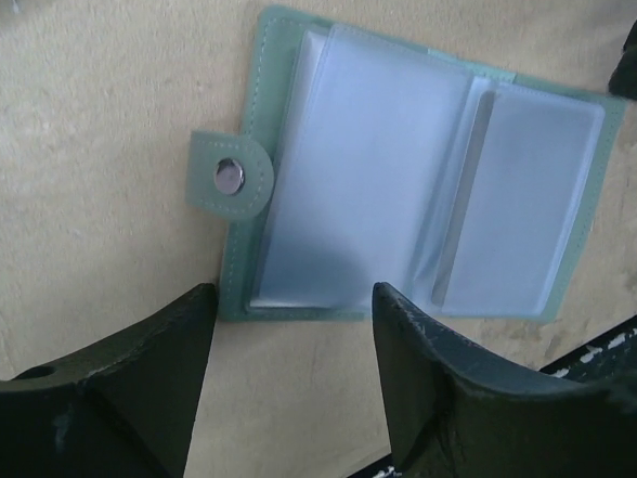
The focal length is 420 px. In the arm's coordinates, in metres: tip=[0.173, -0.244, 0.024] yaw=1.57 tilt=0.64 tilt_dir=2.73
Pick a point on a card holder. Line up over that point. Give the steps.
Card holder: pixel (439, 179)
Where the gripper would land: (291, 290)
Error right in the picture: about 0.057 m
Error up in the picture: about 0.038 m
Picture right, in the arm's axes = (cos(yaw), sin(yaw)) = (cos(1.57), sin(1.57)) = (0.001, 1.000)
Picture up, in the arm's axes = (-sin(yaw), cos(yaw)) = (-1.000, 0.001)
Move = error right * picture right + error up * picture up = 0.057 * (0.001, 1.000) + 0.038 * (-1.000, 0.001) = (-0.038, 0.057) m
Target = tip + move = (0.173, -0.244) + (-0.038, 0.057) = (0.135, -0.187) m
Distance to move = sqrt((-0.038)^2 + 0.057^2) = 0.069 m
Lined up to begin with (within 0.02 m)? 0.069 >= 0.02, so no
